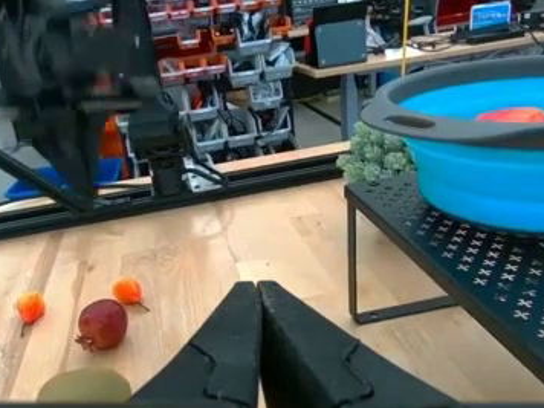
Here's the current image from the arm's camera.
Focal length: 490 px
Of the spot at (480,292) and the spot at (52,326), the spot at (52,326) is lower.
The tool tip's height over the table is 242 millimetres.
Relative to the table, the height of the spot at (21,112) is 241 millimetres.
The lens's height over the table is 305 millimetres.
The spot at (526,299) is 143 millimetres above the table.
